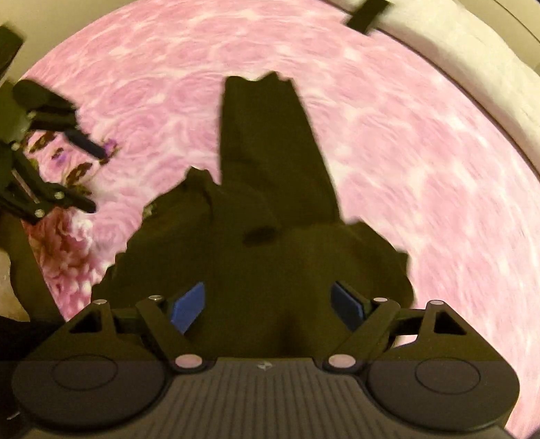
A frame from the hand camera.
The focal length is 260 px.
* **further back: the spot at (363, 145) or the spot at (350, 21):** The spot at (350, 21).
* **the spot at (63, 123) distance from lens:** 17 cm.
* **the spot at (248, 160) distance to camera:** 30 cm.
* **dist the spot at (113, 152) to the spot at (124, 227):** 11 cm.
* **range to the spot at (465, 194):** 32 cm.
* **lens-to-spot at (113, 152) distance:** 29 cm.
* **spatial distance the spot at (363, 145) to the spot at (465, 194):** 19 cm.
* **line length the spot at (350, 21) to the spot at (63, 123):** 62 cm.
